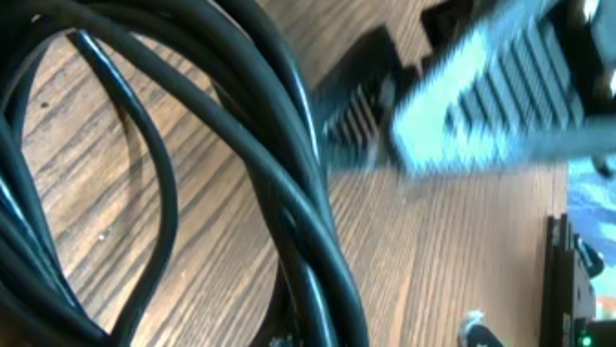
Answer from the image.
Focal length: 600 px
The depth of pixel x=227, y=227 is 9 inches.
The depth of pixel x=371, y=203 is 12 inches.
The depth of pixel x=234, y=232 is 9 inches.
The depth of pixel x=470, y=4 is 8 inches.
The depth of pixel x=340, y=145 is 9 inches.
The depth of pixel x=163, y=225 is 7 inches.
